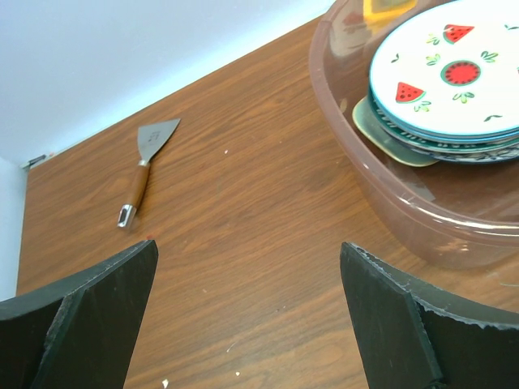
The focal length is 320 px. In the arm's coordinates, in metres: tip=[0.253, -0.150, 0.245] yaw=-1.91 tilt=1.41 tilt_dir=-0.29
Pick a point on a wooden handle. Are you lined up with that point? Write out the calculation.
Wooden handle: pixel (138, 188)
Where the gripper would land if lowered vertically: (320, 329)
Gap right in the image: about -0.260 m
Gap up in the image: about 0.216 m
Image right, in the arm's axes = (cos(yaw), sin(yaw)) = (cos(-1.91), sin(-1.91)) = (-0.333, -0.943)
Image up, in the arm's axes = (-sin(yaw), cos(yaw)) = (0.943, -0.333)
Move = gap right * image right + gap up * image up = -0.260 * (-0.333, -0.943) + 0.216 * (0.943, -0.333) = (0.290, 0.173) m
Goal = tip + move = (0.253, -0.150) + (0.290, 0.173) = (0.543, 0.023) m
Distance to move = sqrt(0.290^2 + 0.173^2) = 0.338 m
Lined up (within 0.02 m)? 0.338 >= 0.02, so no
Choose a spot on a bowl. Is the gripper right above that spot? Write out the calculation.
Bowl: pixel (474, 237)
Where the gripper would land if lowered vertically: (320, 329)
Gap right in the image: about 0.120 m
Gap up in the image: about 0.022 m
Image right, in the arm's axes = (cos(yaw), sin(yaw)) = (cos(-1.91), sin(-1.91)) = (-0.333, -0.943)
Image up, in the arm's axes = (-sin(yaw), cos(yaw)) = (0.943, -0.333)
Move = gap right * image right + gap up * image up = 0.120 * (-0.333, -0.943) + 0.022 * (0.943, -0.333) = (-0.019, -0.120) m
Goal = tip + move = (0.253, -0.150) + (-0.019, -0.120) = (0.234, -0.270) m
Distance to move = sqrt((-0.019)^2 + (-0.120)^2) = 0.121 m
Lined up (within 0.02 m)? 0.121 >= 0.02, so no
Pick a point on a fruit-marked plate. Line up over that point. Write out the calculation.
Fruit-marked plate: pixel (443, 72)
Where the gripper would land if lowered vertically: (320, 329)
Gap right in the image: about 0.182 m
Gap up in the image: about 0.258 m
Image right, in the arm's axes = (cos(yaw), sin(yaw)) = (cos(-1.91), sin(-1.91)) = (-0.333, -0.943)
Image up, in the arm's axes = (-sin(yaw), cos(yaw)) = (0.943, -0.333)
Move = gap right * image right + gap up * image up = 0.182 * (-0.333, -0.943) + 0.258 * (0.943, -0.333) = (0.183, -0.258) m
Goal = tip + move = (0.253, -0.150) + (0.183, -0.258) = (0.436, -0.408) m
Distance to move = sqrt(0.183^2 + (-0.258)^2) = 0.316 m
Lined up to begin with (within 0.02 m)? 0.316 >= 0.02, so no
